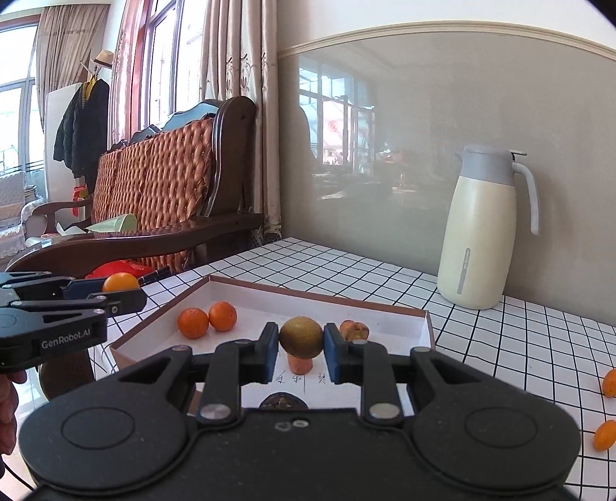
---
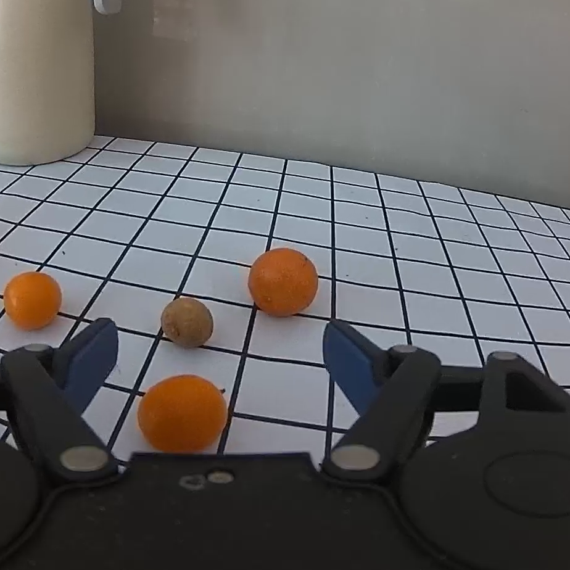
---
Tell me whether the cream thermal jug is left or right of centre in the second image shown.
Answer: left
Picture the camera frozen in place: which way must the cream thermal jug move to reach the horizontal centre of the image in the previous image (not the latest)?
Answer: left
